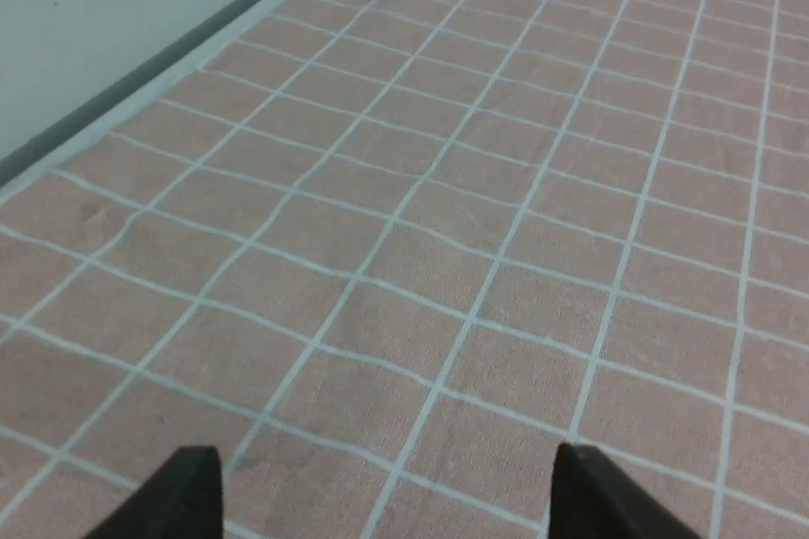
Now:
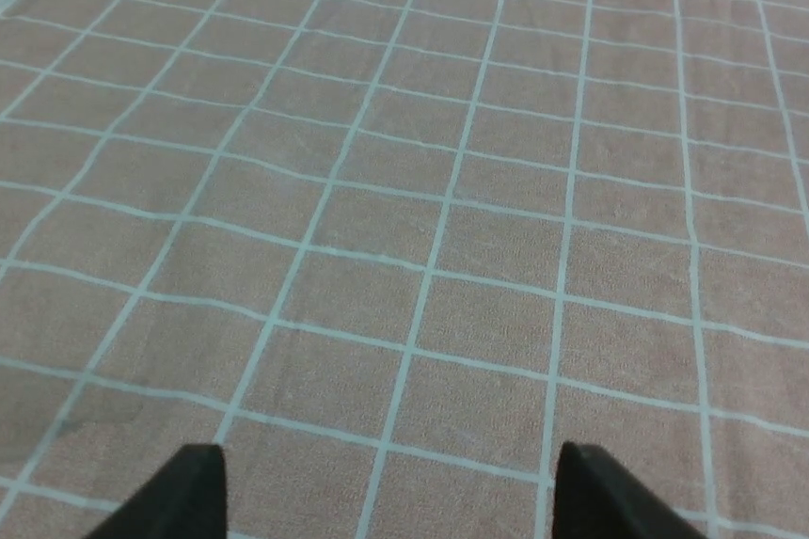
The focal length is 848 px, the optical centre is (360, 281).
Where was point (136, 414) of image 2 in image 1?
[307, 461]
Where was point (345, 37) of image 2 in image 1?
[518, 119]
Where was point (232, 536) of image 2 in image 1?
out of view
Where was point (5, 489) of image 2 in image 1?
hidden
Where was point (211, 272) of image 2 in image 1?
[381, 333]
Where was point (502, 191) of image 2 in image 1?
[671, 288]
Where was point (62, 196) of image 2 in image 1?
[249, 243]
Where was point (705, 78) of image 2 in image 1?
out of view
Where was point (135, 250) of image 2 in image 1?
[312, 303]
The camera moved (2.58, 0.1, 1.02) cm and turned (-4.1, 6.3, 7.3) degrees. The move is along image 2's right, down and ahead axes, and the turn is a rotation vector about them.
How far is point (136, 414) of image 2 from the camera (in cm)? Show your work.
In image 1: (307, 461)
Lens distortion: small
With the camera's turn undone = (307, 461) rotated by (4.1, -6.3, -7.3) degrees = (233, 411)
Parallax in x = 233 - 136 = 97 px
Pixels from centre = 233 - 360 = -127 px
Depth = (focal length * move right - pixels from centre * move ahead) / parallax = (848 * 2.58 - (-127) * 1.02) / 97 = (2187.84 - (-129.54)) / 97 = 2317.38 / 97 = 23.9 cm
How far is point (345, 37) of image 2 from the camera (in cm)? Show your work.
In image 1: (518, 119)
Lens distortion: small
With the camera's turn undone = (518, 119) rotated by (4.1, -6.3, -7.3) degrees = (399, 45)
Parallax in x = 399 - 345 = 54 px
Pixels from centre = 399 - 360 = 39 px
Depth = (focal length * move right - pixels from centre * move ahead) / parallax = (848 * 2.58 - 39 * 1.02) / 54 = (2187.84 - 39.78) / 54 = 2148.06 / 54 = 39.8 cm
